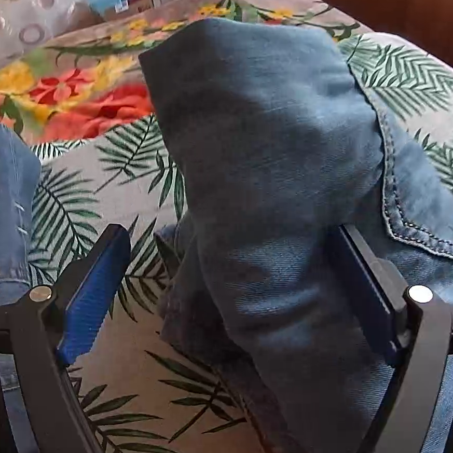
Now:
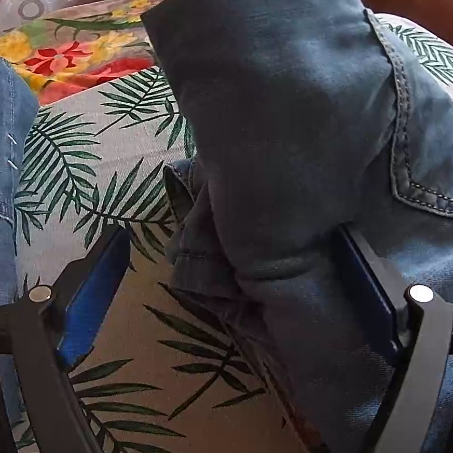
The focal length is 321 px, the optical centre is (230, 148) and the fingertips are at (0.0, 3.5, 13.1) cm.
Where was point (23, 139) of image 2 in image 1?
[30, 201]
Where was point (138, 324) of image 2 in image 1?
[141, 366]
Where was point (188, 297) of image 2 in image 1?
[181, 344]
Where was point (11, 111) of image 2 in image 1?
[15, 180]
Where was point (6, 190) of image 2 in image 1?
[20, 255]
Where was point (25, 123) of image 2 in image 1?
[29, 186]
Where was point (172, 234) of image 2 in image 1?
[164, 289]
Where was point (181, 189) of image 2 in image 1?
[170, 251]
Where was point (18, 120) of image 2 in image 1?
[23, 188]
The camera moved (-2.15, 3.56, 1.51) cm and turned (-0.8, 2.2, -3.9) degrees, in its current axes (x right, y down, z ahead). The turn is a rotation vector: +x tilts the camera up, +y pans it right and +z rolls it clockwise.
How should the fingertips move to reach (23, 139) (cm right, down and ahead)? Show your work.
Same point in image 1: (30, 201)
Lens distortion: too large to triangulate
Estimated depth: about 20.0 cm
Right of the camera: about -15.1 cm
Down from the camera: about -0.7 cm
Offset = (right, down, depth) - fingertips = (-15.1, -0.7, 20.0) - (0.0, 3.5, 13.1) = (-15.1, -4.2, 6.9) cm
Between the fingers? no
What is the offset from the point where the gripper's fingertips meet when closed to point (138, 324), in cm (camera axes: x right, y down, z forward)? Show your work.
Same point in image 1: (141, 366)
Lens distortion: too large to triangulate
Estimated depth: about 13.7 cm
Right of the camera: about -4.5 cm
Down from the camera: about 8.7 cm
Offset = (right, down, depth) - fingertips = (-4.5, 8.7, 13.7) - (0.0, 3.5, 13.1) = (-4.5, 5.2, 0.6) cm
Between the fingers? no
